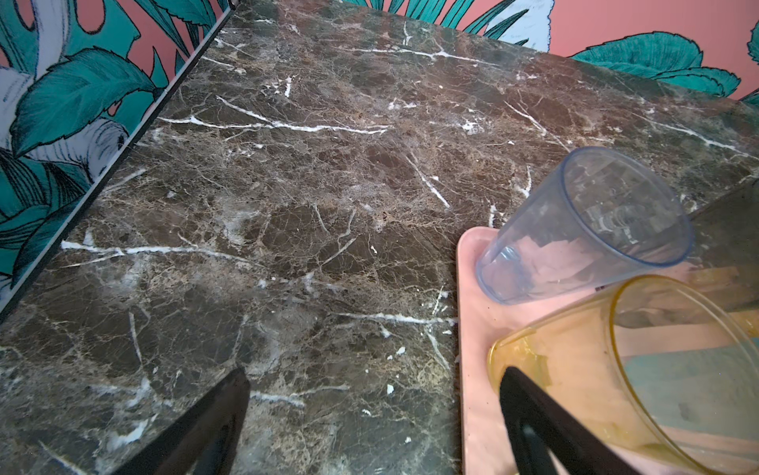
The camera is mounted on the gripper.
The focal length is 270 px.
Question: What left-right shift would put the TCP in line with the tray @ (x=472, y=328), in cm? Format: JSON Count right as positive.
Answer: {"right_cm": 10.0}

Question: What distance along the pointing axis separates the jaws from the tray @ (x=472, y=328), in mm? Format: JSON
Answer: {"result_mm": 129}

